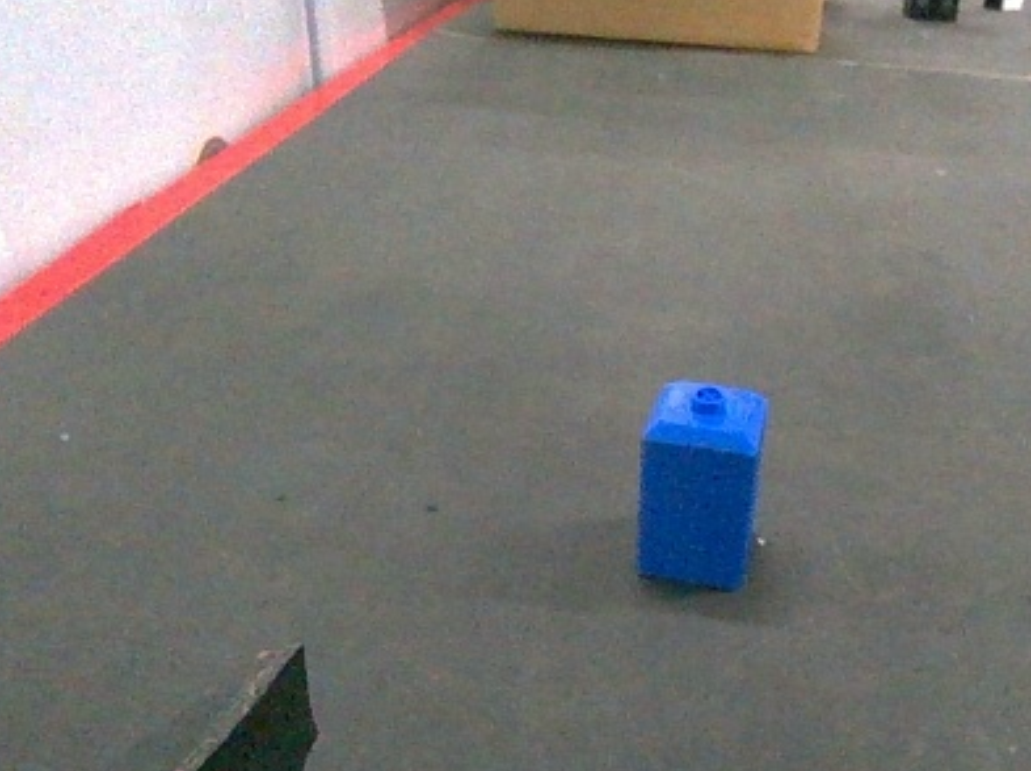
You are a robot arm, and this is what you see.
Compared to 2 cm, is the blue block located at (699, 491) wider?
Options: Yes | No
Yes
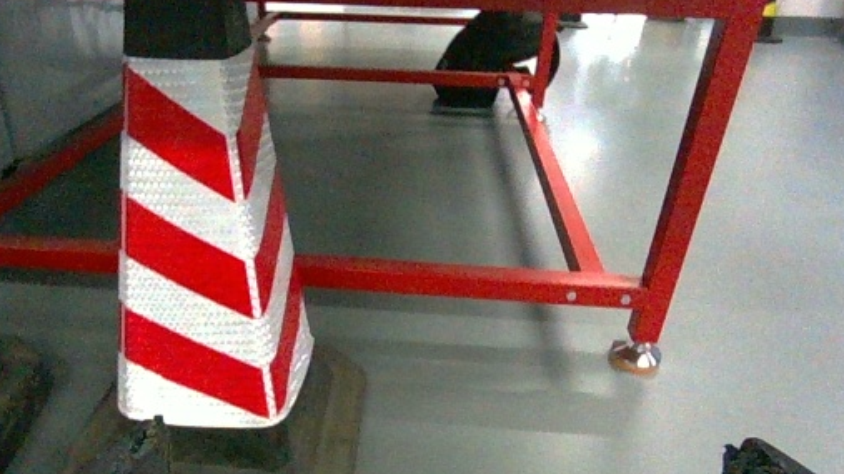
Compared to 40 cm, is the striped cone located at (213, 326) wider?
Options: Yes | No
No
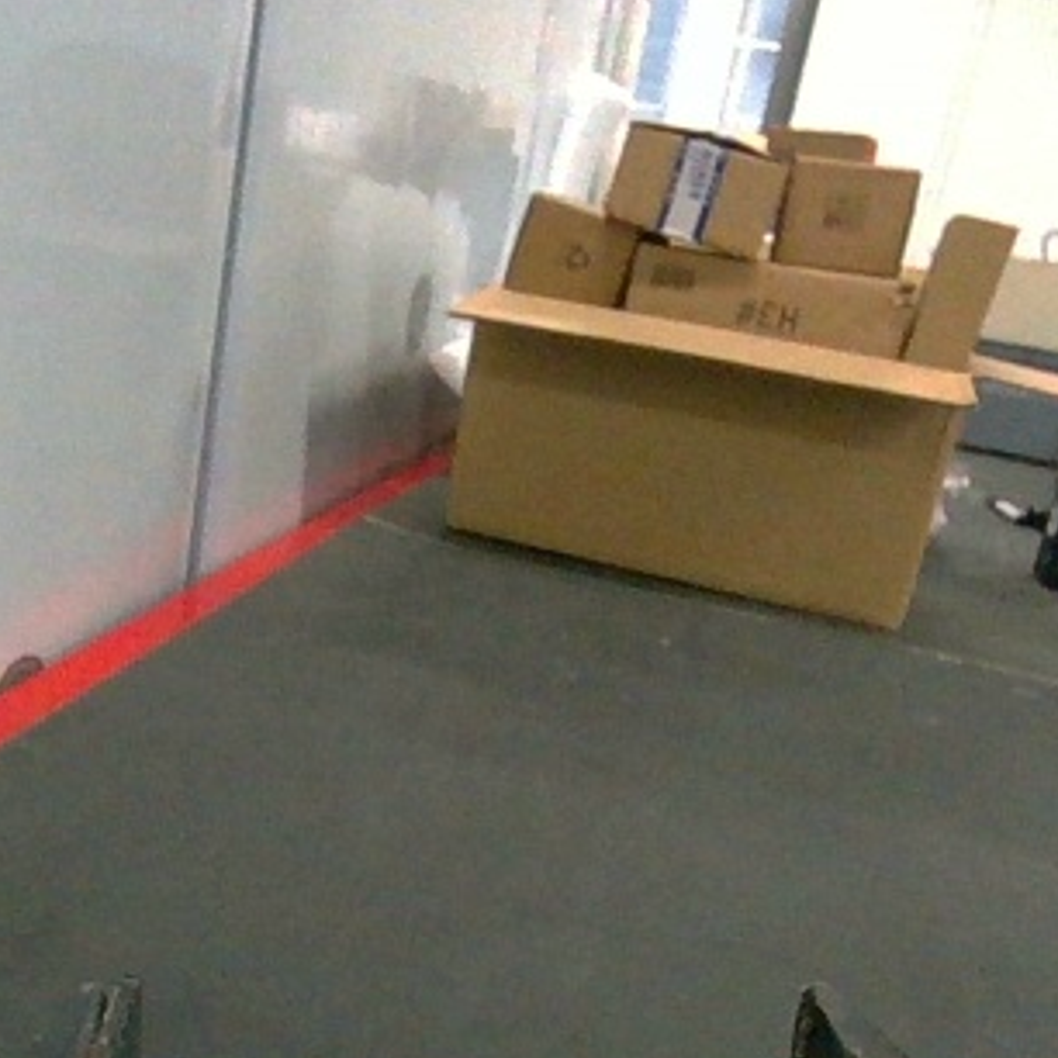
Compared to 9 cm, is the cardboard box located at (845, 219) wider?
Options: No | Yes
Yes
